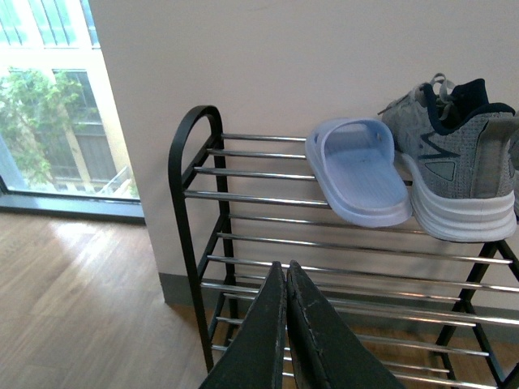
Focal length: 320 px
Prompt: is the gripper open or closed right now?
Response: it looks closed

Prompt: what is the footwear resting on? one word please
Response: rack

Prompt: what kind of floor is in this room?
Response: wood-look floor

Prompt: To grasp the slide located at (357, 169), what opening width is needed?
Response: 3.6 in

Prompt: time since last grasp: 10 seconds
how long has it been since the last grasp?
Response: 10 seconds

